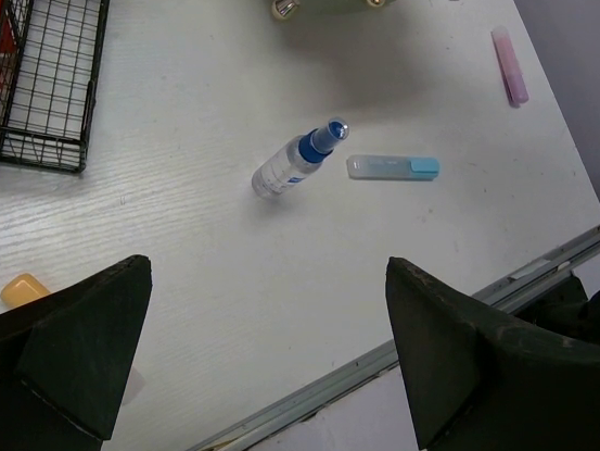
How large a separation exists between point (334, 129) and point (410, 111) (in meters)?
0.256

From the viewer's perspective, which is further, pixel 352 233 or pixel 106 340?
pixel 352 233

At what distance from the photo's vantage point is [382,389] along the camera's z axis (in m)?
0.413

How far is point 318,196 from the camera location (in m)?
0.430

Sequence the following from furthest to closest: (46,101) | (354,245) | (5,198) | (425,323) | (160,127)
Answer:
1. (354,245)
2. (160,127)
3. (46,101)
4. (5,198)
5. (425,323)

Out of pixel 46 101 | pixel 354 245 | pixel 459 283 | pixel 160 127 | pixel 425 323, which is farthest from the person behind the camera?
pixel 459 283

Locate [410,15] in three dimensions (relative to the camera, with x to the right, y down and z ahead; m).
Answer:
(0.143, -0.270, 0.548)

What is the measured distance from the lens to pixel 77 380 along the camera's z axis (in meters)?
0.097

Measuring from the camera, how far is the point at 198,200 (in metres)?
0.372

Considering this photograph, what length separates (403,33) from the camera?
0.535 m

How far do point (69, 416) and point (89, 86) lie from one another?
24.6 cm

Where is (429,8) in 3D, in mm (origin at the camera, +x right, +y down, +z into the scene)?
(172, -290, 568)

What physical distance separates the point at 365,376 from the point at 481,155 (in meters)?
0.321

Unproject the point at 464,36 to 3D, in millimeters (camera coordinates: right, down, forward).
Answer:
(228, -261, 590)

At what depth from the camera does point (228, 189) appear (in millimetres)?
388

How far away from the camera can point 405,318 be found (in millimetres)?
127

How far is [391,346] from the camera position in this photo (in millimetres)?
435

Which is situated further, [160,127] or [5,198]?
[160,127]

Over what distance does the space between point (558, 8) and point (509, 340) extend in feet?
2.528

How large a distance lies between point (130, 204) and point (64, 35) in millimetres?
155

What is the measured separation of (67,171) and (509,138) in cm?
54.1

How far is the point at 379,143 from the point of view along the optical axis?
1.573 ft

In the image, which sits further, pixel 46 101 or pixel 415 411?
pixel 46 101
